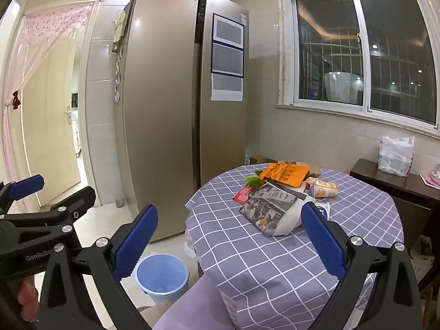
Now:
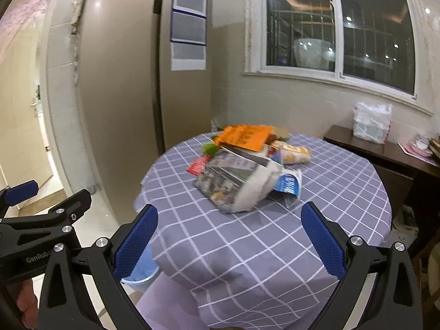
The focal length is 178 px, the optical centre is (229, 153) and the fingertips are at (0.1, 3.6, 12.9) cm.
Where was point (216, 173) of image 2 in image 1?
[261, 203]
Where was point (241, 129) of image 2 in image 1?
[283, 167]
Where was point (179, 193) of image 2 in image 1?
[227, 217]
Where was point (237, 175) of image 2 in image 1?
[280, 206]
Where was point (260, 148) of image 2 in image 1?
[299, 185]
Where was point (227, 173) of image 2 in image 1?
[271, 203]
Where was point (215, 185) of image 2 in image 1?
[260, 213]
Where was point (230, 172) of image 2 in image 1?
[273, 203]
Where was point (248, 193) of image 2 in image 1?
[287, 221]
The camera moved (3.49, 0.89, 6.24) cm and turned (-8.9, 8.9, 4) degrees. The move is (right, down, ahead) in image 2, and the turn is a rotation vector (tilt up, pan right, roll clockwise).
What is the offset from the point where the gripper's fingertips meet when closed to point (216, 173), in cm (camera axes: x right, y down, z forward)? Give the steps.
Same point in image 1: (261, 203)
Lens distortion: small
Corrected for the turn = (261, 203) rotated by (8.9, -8.9, -4) degrees = (235, 172)
Shift in x = 235 − 216 = 19 px
Pixels from centre = 235 − 229 = 6 px
Depth = (focal length × move right − pixels from centre × move ahead) / shift = (178 × 3.49 − 6 × 6.24) / 19 = (621.22 − 37.44) / 19 = 583.78 / 19 = 30.7 cm
Right of the camera ≈ -2.2 cm
Down from the camera ≈ 3.3 cm
Offset = (right, down, depth) − fingertips = (-2.2, 3.3, 30.7) − (0.1, 3.6, 12.9) = (-2.3, -0.3, 17.8) cm
If I closed now, would that point be between the fingertips? no
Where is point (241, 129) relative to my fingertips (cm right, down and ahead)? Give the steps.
Same point in image 1: (283, 167)
Lens distortion: too large to triangulate
Depth ≈ 32.9 cm
Right of the camera = (x − centre x) × depth / focal length = (241 − 229) × 32.9 / 178 = 2.2 cm
Down from the camera = (y − centre y) × depth / focal length = (129 − 153) × 32.9 / 178 = -4.4 cm
Offset = (right, down, depth) − fingertips = (2.2, -4.4, 32.9) − (0.1, 3.6, 12.9) = (2.1, -8.0, 20.0) cm
If I closed now, would that point be between the fingertips? no
